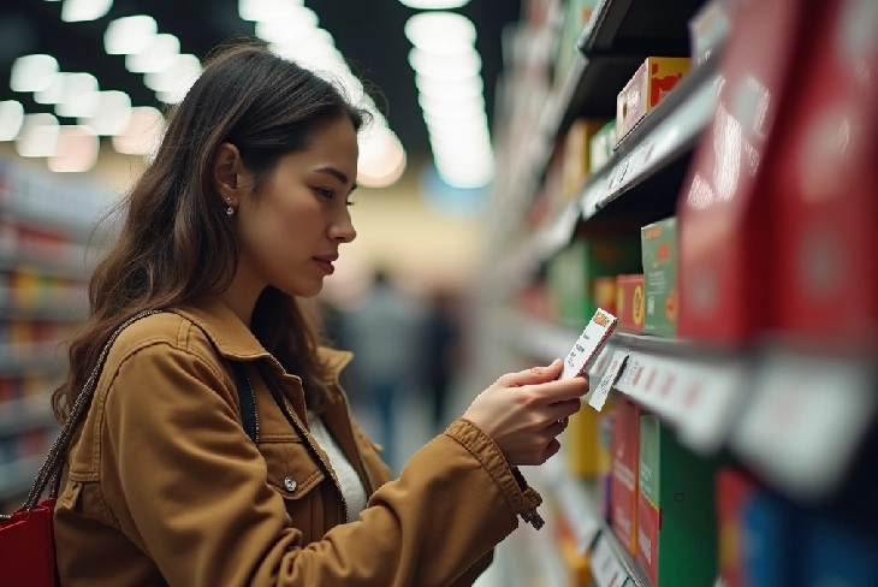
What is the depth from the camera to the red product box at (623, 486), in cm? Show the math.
Edges: (627, 399), (623, 546)
True span across the line of sight: about 27.2 cm
Span in pixels = sqrt((627 - 623)^2 + (546 - 399)^2) = 147 px
Focal length: about 790 px
Distance = focal length * true span / span in pixels = 790 * 27.2 / 147 = 146.2 cm
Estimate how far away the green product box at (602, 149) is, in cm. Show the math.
Edges: (615, 120), (591, 173)
True span across the line of sight: about 12.0 cm
Span in pixels = sqrt((615 - 591)^2 + (173 - 120)^2) = 58 px
Distance = focal length * true span / span in pixels = 790 * 12.0 / 58 = 163.4 cm
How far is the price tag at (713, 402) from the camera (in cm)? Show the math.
Edges: (723, 363), (701, 455)
True span across the line of sight: about 8.3 cm
Span in pixels = sqrt((723 - 701)^2 + (455 - 363)^2) = 95 px
Distance = focal length * true span / span in pixels = 790 * 8.3 / 95 = 69.0 cm
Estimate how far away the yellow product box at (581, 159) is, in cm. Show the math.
Edges: (591, 119), (568, 198)
True span across the line of sight: about 20.7 cm
Span in pixels = sqrt((591 - 568)^2 + (198 - 119)^2) = 82 px
Distance = focal length * true span / span in pixels = 790 * 20.7 / 82 = 199.4 cm
